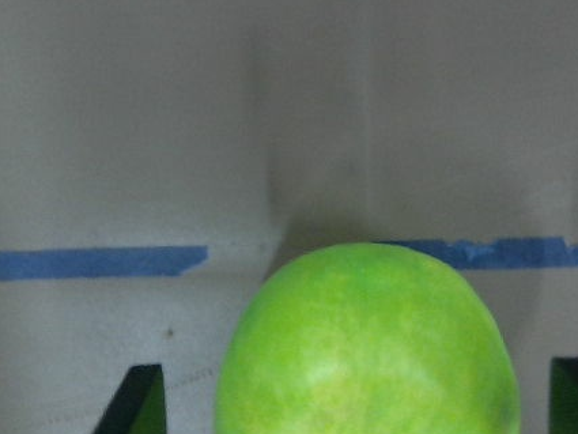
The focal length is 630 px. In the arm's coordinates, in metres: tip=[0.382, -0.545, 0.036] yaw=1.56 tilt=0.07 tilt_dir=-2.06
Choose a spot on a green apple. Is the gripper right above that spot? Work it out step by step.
Green apple: at (367, 365)
Where the gripper would land: (352, 374)
Gap right in the image ≈ 0.003 m
Gap up in the image ≈ 0.013 m
Image right, in the arm's axes = (cos(yaw), sin(yaw)) = (cos(1.56), sin(1.56)) = (0.011, 1.000)
Image up, in the arm's axes = (-sin(yaw), cos(yaw)) = (-1.000, 0.011)
Move = gap right × image right + gap up × image up = 0.003 × (0.011, 1.000) + 0.013 × (-1.000, 0.011) = (-0.013, 0.003) m
New position = tip + move = (0.382, -0.545) + (-0.013, 0.003) = (0.369, -0.542) m
Distance to move = √((-0.013)² + 0.003²) = 0.013 m
Lined up (within 0.02 m)? 0.013 < 0.02, so yes
